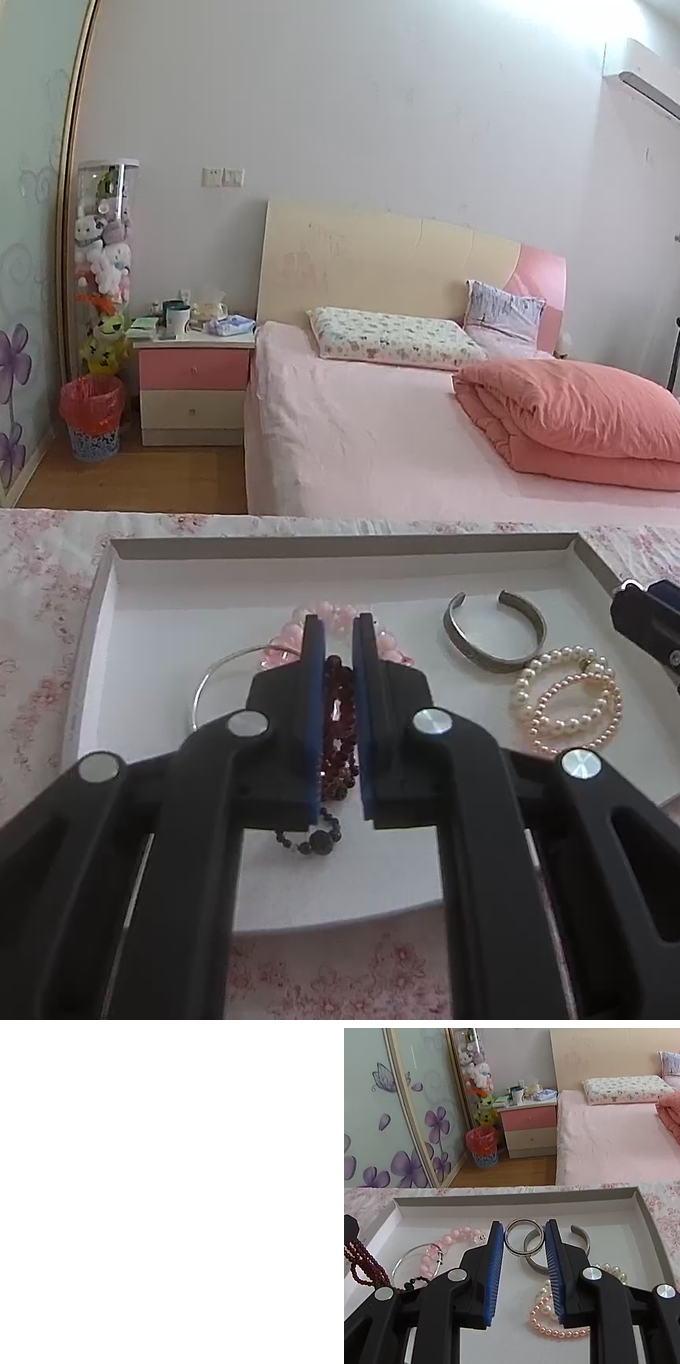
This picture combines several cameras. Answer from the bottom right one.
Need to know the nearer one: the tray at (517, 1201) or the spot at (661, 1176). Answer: tray at (517, 1201)
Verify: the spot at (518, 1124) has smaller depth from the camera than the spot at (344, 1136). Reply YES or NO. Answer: NO
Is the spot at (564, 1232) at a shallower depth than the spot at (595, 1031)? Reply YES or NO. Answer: YES
